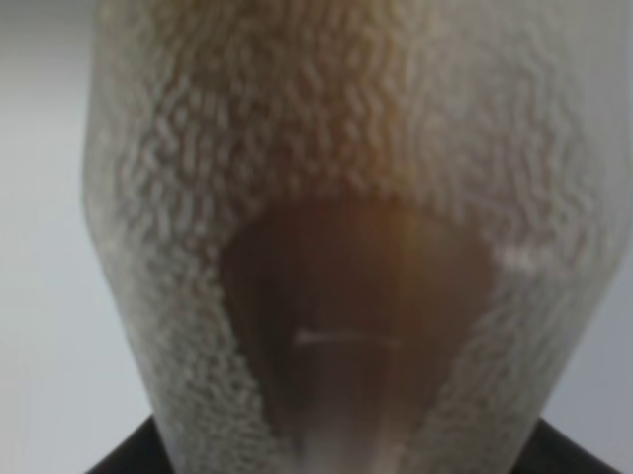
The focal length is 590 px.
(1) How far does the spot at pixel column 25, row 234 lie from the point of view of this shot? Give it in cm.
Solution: 18.0 cm.
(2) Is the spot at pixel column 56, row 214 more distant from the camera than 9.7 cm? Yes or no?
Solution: Yes.
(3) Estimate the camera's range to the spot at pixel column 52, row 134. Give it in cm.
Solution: 17.4 cm.
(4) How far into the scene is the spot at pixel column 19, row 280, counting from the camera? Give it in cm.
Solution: 18.3 cm.
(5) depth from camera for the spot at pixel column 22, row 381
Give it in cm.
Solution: 19.7 cm.
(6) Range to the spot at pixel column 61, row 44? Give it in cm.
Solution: 16.6 cm.
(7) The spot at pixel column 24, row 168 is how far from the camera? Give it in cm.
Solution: 17.2 cm.
